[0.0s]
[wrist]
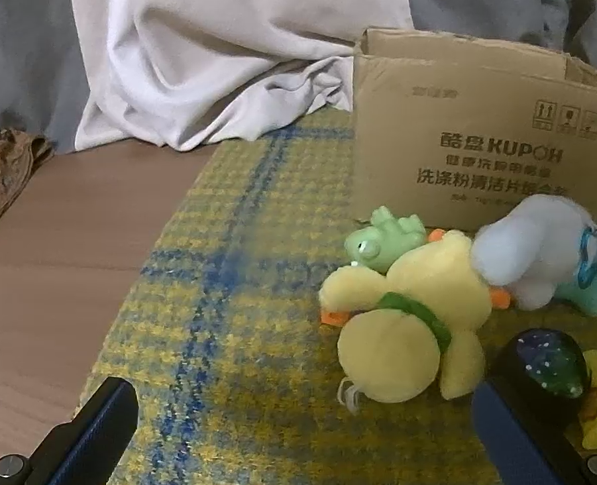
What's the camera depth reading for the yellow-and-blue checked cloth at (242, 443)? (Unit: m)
0.215 m
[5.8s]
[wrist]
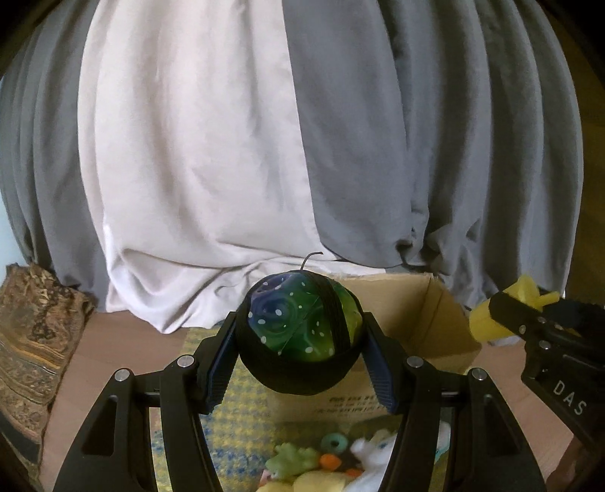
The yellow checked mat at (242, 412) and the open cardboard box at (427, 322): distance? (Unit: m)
0.307 m
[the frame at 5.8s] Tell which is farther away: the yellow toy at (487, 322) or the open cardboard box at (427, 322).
the open cardboard box
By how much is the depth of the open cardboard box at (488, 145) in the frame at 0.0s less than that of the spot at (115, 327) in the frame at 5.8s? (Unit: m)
0.108 m
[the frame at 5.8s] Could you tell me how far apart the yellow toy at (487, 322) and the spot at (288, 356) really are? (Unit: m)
0.135 m
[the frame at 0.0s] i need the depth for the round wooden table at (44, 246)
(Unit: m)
0.398 m
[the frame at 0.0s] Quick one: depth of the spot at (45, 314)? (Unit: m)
0.314 m
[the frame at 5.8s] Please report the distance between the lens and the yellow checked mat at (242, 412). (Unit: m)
0.273 m
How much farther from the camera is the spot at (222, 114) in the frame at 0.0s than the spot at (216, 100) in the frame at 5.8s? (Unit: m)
0.255 m
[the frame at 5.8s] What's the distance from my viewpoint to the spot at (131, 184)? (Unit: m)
0.260 m
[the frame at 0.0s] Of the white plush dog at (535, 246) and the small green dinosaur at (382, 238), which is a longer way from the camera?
the small green dinosaur
